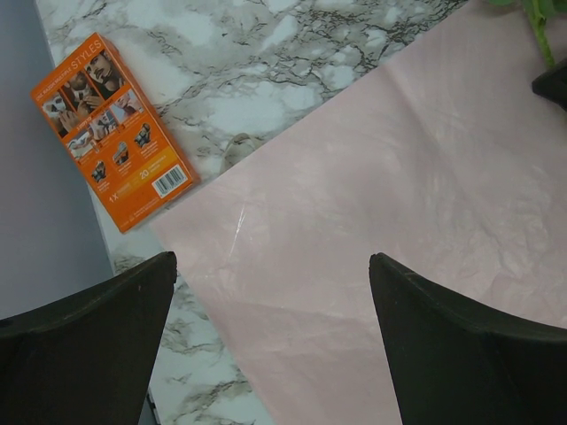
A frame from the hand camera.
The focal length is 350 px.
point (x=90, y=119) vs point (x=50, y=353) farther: point (x=90, y=119)
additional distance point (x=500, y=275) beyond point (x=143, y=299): 21.0 cm
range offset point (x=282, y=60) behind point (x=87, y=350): 24.9 cm
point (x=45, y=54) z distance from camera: 37.5 cm
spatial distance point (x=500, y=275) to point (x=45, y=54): 52.4 cm
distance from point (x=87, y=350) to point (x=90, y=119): 32.7 cm
